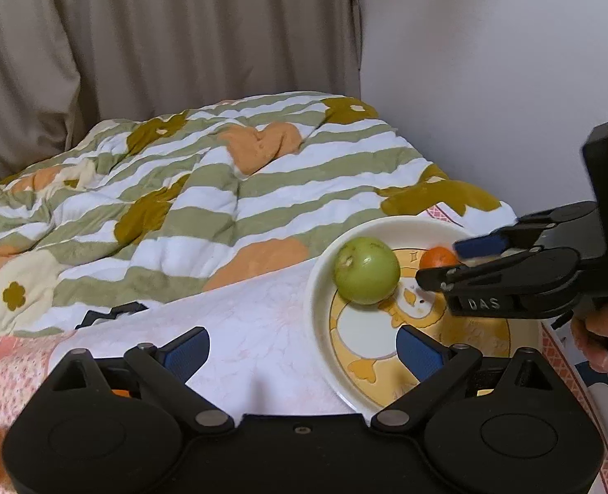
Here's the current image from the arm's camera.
**Question:** Give me the direct distance from the striped quilt at column 205, row 204 to the surface at column 254, row 110. Answer in cm. Leave out the unit.
**Answer:** 54.7

**Question:** Give me the direct distance from the apple at column 366, row 270 to the surface at column 80, row 307. Answer in cm. Leave out the unit.
**Answer:** 52.3

**Question:** Give me the direct distance from the surface at column 250, row 82 to the surface at column 493, row 128. Answer in cm. Leave out the unit.
**Answer:** 97.0

